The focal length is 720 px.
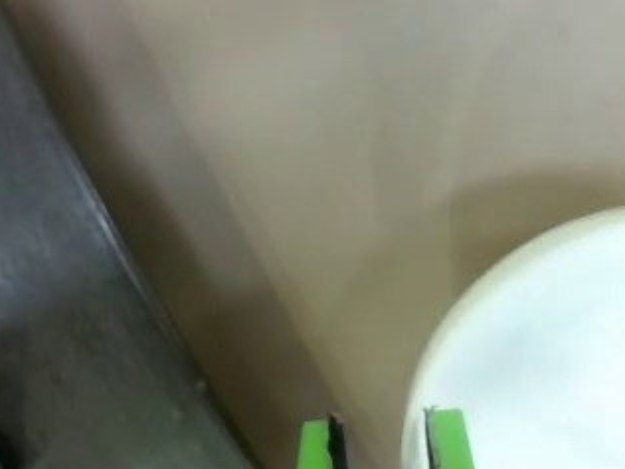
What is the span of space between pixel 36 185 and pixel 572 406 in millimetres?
152

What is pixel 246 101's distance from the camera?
0.178m

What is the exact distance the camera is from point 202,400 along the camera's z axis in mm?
203

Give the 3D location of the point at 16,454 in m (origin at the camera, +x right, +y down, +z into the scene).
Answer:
(-0.099, 0.074, 0.218)

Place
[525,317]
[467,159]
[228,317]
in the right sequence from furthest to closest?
1. [228,317]
2. [467,159]
3. [525,317]

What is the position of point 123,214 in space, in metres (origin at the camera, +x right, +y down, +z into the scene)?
(-0.052, -0.005, 0.191)

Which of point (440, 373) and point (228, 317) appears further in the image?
point (228, 317)

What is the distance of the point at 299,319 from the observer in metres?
0.197

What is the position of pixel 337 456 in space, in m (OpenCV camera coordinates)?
(0.005, 0.045, 0.141)

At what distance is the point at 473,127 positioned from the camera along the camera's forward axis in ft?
0.576

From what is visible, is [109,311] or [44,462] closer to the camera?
[109,311]

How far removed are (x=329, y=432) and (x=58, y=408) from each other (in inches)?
4.18

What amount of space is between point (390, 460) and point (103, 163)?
0.120m

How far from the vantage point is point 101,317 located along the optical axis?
0.198m

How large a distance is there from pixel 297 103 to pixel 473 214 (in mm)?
54

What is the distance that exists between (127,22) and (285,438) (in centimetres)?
12.7

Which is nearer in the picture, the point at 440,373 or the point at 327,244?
the point at 440,373

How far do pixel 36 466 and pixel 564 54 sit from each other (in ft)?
0.669

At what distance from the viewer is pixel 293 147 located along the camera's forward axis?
0.181m

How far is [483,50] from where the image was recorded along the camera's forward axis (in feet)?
0.554

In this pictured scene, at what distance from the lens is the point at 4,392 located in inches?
8.28

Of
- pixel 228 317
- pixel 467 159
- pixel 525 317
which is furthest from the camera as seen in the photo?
pixel 228 317

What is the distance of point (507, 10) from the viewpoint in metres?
0.165
